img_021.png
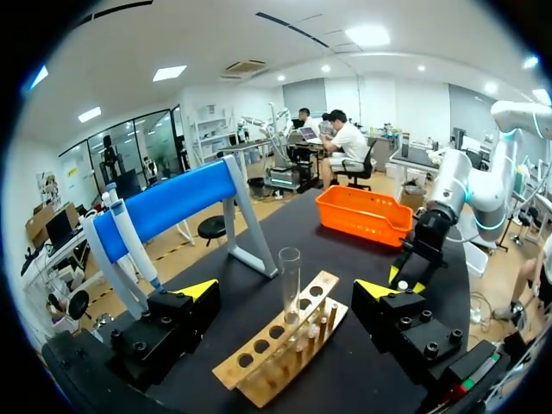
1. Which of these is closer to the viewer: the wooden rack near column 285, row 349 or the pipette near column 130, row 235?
pipette
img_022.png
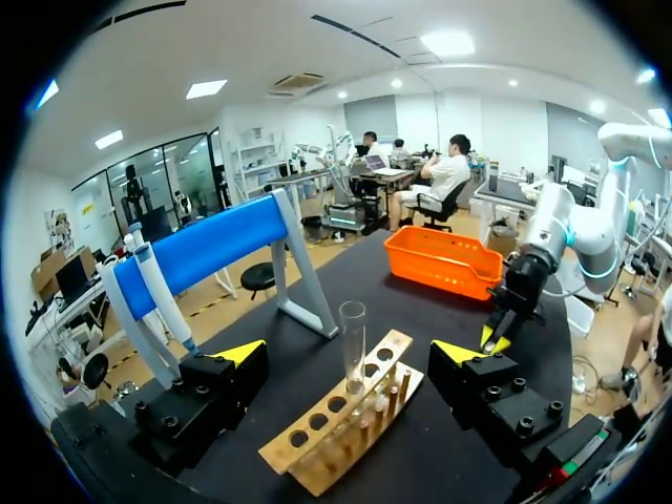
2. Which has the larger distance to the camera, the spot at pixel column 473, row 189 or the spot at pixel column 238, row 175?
spot at pixel column 238, row 175
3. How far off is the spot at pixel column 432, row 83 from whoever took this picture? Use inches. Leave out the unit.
126.7
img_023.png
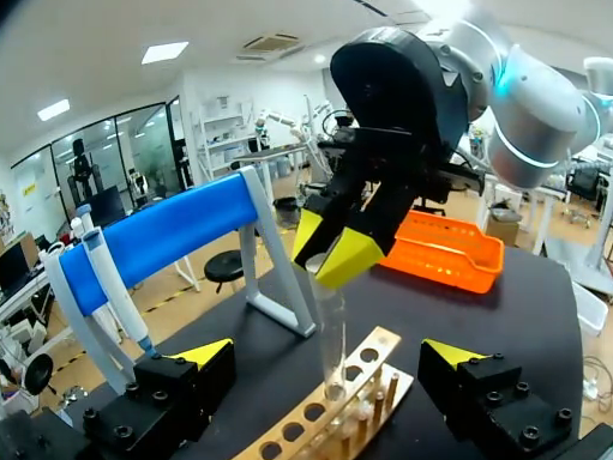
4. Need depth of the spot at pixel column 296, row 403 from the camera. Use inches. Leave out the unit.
11.2
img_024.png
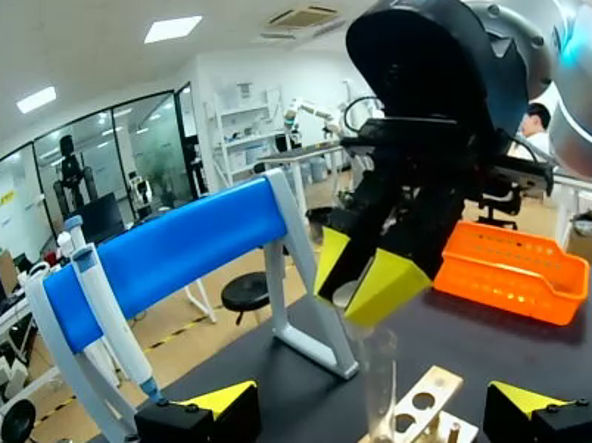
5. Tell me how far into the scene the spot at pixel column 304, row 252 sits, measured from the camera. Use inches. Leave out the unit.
14.0
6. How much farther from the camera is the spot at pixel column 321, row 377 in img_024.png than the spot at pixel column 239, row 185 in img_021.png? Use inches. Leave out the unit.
2.0
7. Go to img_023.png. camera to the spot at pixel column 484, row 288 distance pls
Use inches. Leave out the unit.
15.7
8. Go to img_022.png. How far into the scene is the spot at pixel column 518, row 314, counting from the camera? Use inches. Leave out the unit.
11.6
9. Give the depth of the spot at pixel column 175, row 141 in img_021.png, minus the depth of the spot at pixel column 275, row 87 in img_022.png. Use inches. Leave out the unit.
58.0
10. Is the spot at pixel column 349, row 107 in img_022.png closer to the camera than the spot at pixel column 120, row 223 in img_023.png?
No.
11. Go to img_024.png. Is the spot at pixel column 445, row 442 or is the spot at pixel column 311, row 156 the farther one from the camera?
spot at pixel column 311, row 156
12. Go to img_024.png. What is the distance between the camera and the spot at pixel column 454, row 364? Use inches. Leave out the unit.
13.6
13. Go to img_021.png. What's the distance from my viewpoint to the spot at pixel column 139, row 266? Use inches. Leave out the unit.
7.2
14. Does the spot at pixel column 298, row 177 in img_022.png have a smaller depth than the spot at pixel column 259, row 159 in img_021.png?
Yes.
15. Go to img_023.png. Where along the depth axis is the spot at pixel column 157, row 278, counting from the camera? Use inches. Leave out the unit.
84.7
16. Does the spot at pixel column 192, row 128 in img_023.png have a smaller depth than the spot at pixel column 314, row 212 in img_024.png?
No.
